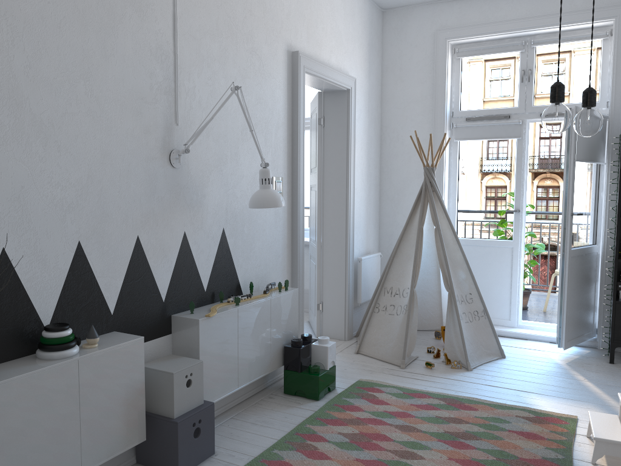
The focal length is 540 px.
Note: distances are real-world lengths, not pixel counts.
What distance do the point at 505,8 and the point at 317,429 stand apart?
3.71m

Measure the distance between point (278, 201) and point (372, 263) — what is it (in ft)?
6.73

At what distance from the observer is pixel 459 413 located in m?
3.02

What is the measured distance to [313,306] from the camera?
15.6 feet

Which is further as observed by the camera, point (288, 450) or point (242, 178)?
point (242, 178)

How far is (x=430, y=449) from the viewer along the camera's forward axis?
259 centimetres

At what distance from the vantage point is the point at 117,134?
2.32 meters

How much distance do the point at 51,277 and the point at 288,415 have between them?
4.96ft

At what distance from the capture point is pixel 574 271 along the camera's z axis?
407 cm

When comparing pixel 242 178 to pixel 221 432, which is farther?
pixel 242 178

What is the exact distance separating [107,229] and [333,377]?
1733 millimetres

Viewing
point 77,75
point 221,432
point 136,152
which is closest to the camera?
point 77,75

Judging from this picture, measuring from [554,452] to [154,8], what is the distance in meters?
2.81

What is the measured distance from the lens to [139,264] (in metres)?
2.47

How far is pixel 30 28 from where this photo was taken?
195 centimetres

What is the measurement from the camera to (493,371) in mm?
3747

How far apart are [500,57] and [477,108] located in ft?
1.50

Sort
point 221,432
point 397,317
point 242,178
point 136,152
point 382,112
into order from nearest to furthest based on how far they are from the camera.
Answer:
point 136,152 → point 221,432 → point 242,178 → point 397,317 → point 382,112

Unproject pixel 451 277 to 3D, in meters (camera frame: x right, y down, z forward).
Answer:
(1.03, 0.29, 3.94)

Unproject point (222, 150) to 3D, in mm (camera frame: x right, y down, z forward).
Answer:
(-487, -478, 2970)

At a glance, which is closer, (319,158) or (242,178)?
(242,178)

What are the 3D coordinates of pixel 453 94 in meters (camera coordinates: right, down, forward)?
(1.29, -1.29, 4.85)

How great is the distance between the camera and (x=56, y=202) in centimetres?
208
